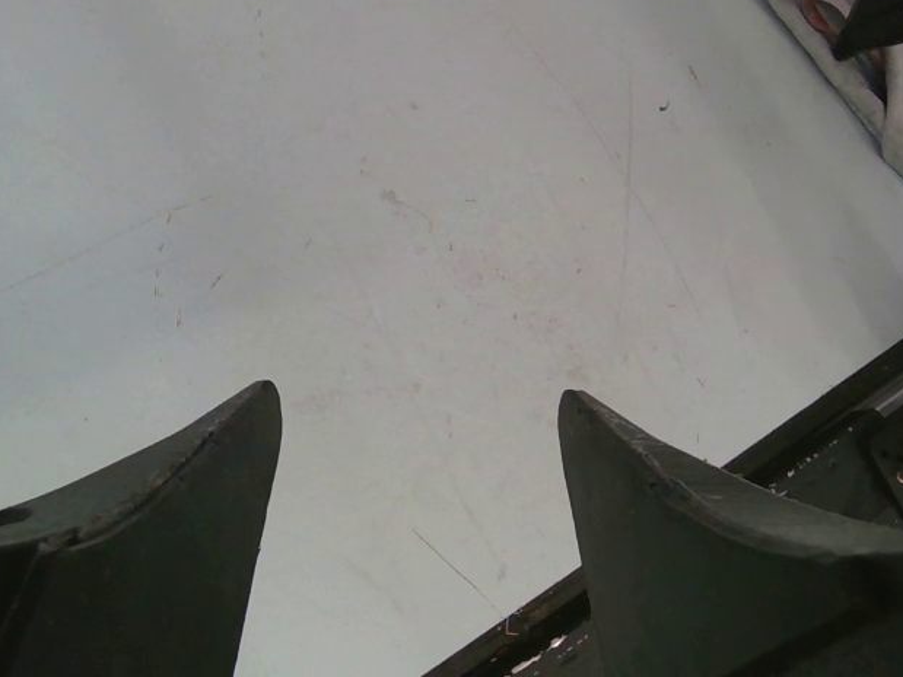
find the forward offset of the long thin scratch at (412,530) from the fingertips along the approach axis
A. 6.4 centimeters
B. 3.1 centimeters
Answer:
A
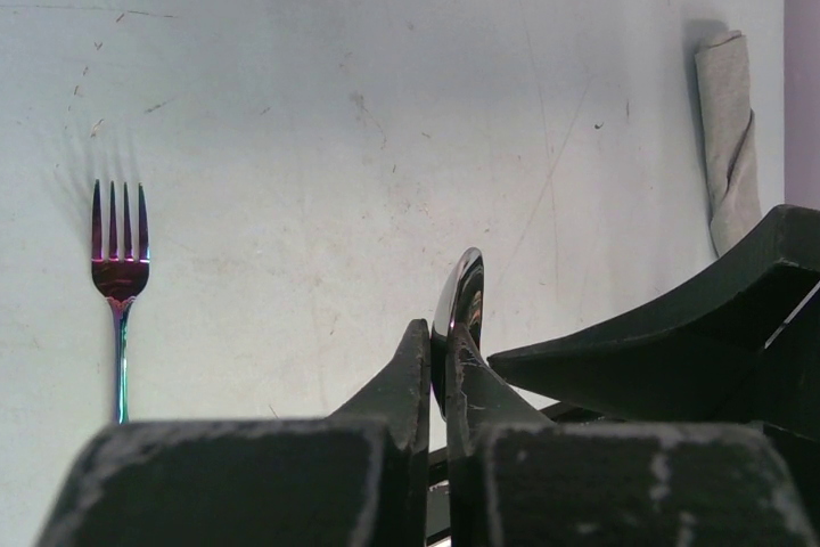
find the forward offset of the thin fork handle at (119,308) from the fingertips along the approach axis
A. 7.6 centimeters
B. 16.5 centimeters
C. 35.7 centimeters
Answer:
A
